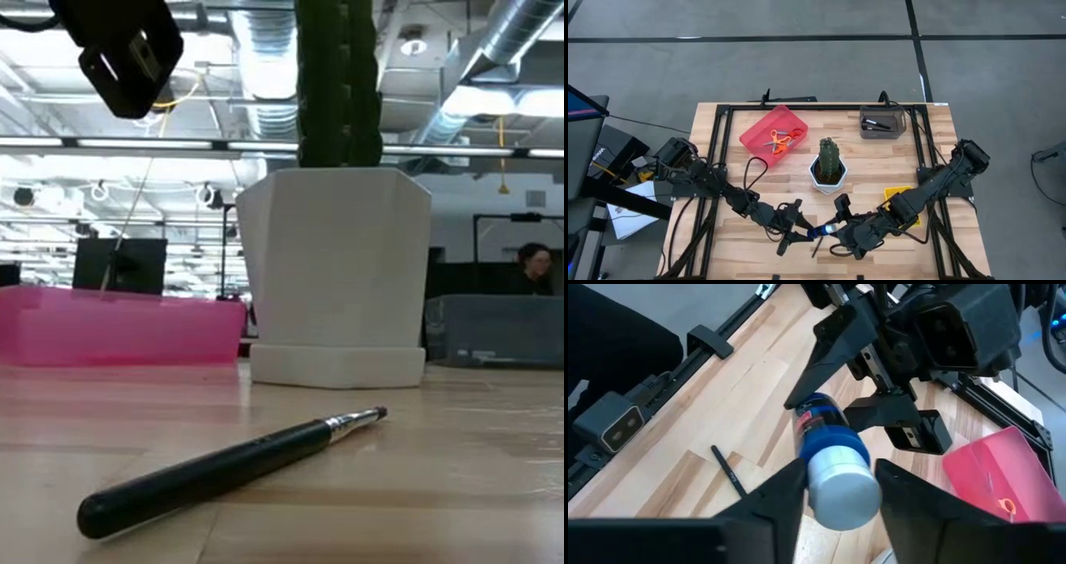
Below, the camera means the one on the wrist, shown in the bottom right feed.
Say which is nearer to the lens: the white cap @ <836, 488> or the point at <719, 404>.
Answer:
the white cap @ <836, 488>
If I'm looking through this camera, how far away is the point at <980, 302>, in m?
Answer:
~0.140 m
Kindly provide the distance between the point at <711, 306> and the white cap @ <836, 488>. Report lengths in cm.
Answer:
~172.1 cm
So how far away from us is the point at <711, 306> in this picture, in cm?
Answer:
~150.9 cm
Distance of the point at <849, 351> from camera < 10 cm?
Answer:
no
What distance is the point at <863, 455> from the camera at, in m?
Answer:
~0.106 m
